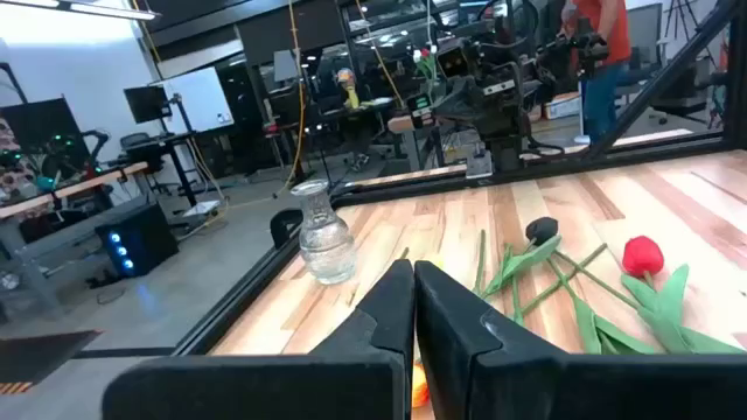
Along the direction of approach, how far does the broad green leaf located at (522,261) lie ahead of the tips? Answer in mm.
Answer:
Roughly 279 mm ahead of the tips.
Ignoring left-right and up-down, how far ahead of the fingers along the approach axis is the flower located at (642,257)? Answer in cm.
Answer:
23.5 cm along the approach axis.
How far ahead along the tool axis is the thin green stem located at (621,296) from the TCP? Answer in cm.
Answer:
About 20.6 cm.
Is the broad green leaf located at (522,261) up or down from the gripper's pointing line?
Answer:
Move down.
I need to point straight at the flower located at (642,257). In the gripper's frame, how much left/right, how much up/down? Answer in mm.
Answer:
Go 249 mm right and 110 mm down.
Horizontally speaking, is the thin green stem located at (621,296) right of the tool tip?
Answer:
yes
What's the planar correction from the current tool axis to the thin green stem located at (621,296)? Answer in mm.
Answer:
Go 216 mm right and 137 mm down.
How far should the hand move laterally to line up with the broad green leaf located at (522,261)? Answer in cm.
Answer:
Just about 15.0 cm right.
